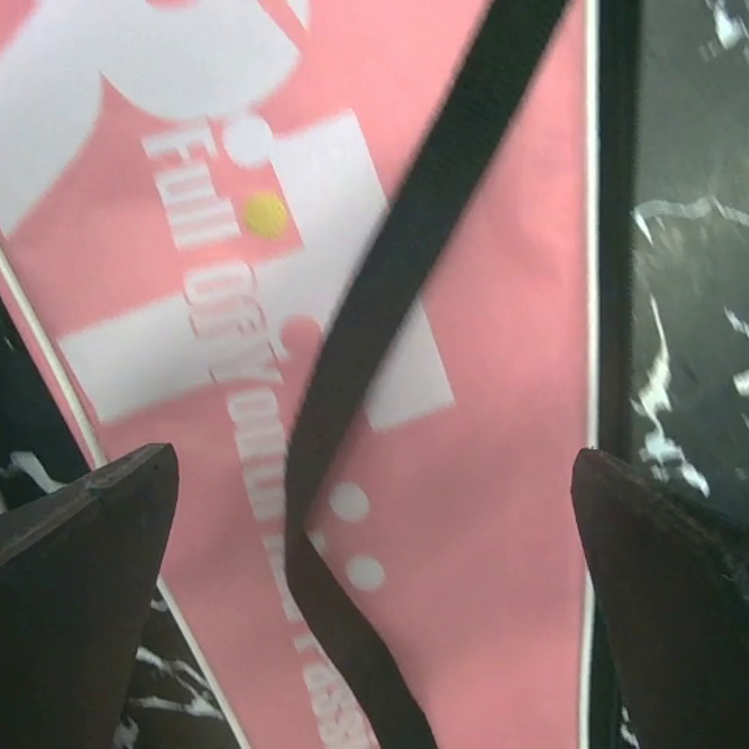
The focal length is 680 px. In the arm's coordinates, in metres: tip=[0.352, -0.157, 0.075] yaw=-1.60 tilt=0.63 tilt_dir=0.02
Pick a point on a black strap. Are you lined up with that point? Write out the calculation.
Black strap: at (442, 195)
Where the gripper would land if it went straight down: (380, 405)
Gap right in the image ≈ 0.015 m
Gap up in the image ≈ 0.057 m
Image right, in the arm's axes = (cos(yaw), sin(yaw)) = (cos(-1.60), sin(-1.60)) = (-0.029, -1.000)
Image up, in the arm's axes = (-sin(yaw), cos(yaw)) = (1.000, -0.029)
Move = gap right * image right + gap up * image up = 0.015 * (-0.029, -1.000) + 0.057 * (1.000, -0.029) = (0.057, -0.017) m
Target = tip + move = (0.352, -0.157) + (0.057, -0.017) = (0.409, -0.174) m
Distance to move = sqrt(0.057^2 + (-0.017)^2) = 0.059 m
Lined up (within 0.02 m)? 0.059 >= 0.02, so no
